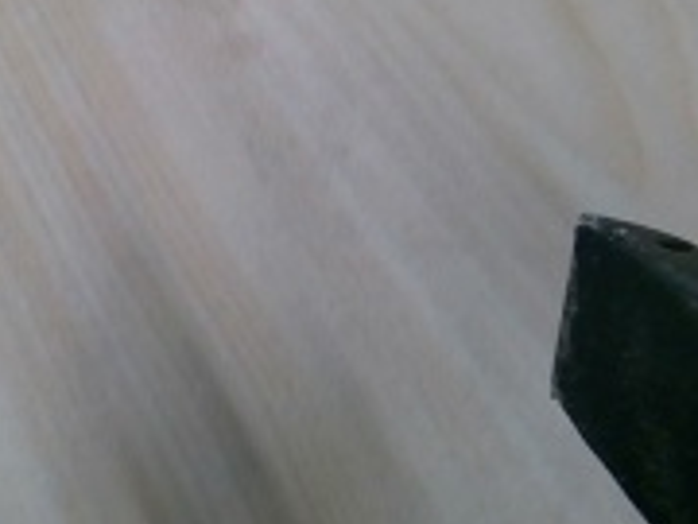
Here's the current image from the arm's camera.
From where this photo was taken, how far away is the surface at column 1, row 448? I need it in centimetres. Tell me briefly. In camera coordinates, the surface at column 1, row 448 has a depth of 13.8 cm.
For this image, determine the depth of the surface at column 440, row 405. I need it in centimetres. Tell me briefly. The depth of the surface at column 440, row 405 is 15.6 cm.
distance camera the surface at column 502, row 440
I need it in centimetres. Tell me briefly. Looking through the camera, the surface at column 502, row 440 is about 15.7 cm away.
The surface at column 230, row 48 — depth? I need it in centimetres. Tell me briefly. The surface at column 230, row 48 appears at a camera distance of 16.2 cm.
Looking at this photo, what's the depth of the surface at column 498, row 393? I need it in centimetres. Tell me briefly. From the lens, the surface at column 498, row 393 is about 15.9 cm away.
